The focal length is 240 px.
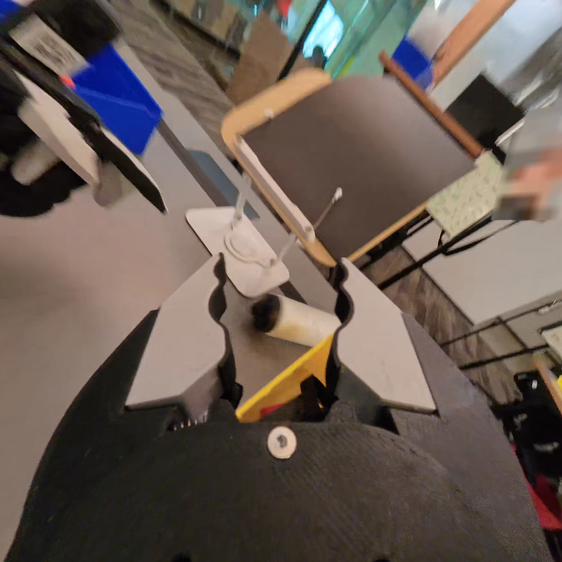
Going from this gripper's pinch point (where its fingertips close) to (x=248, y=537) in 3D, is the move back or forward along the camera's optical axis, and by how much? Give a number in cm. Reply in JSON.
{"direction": "back", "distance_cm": 11.4}

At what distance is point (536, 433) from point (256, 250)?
103.72 inches

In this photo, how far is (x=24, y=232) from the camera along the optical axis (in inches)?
11.44

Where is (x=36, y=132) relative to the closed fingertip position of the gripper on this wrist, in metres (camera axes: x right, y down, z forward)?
(-0.163, -0.083, 0.003)

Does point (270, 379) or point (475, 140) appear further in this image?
point (475, 140)

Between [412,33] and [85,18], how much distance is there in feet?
5.521

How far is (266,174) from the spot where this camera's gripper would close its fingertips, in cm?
27.0

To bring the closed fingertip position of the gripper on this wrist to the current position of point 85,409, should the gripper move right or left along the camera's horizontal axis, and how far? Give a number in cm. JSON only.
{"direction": "left", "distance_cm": 4.9}

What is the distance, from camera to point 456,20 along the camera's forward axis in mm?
2739

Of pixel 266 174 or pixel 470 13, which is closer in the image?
pixel 266 174

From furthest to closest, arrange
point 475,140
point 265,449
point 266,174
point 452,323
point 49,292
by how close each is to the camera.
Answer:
point 452,323, point 475,140, point 266,174, point 49,292, point 265,449

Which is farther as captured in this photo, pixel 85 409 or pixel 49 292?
pixel 49 292

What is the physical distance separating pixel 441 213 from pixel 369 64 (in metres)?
4.154

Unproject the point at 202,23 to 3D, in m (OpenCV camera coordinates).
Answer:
(-1.310, -4.303, 3.945)

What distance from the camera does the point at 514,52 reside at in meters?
2.536

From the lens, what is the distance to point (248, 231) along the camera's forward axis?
56.5 cm

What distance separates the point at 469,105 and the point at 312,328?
1.628 meters

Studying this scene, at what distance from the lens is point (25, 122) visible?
155 mm

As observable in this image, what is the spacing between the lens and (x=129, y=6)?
2978mm

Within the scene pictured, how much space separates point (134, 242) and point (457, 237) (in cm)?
187.3

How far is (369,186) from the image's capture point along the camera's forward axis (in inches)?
15.44

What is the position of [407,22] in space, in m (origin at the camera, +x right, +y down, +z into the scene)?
(1.877, -3.826, 3.496)

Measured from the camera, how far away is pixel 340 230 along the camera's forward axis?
0.372 metres

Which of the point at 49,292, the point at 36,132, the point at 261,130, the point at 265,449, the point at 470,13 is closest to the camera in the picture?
the point at 265,449

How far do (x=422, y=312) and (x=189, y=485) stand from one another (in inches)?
137.54

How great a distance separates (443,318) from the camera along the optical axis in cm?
338.8

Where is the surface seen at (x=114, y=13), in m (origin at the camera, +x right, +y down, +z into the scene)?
(-0.142, -0.229, 0.202)
